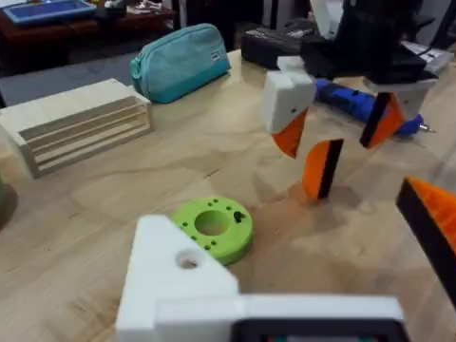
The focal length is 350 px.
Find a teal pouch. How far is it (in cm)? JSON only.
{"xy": [179, 58], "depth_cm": 62.8}
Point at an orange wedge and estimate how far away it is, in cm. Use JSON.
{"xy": [455, 237], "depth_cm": 13.2}
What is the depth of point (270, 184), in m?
0.45
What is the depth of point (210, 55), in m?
0.69
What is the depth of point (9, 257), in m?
0.35
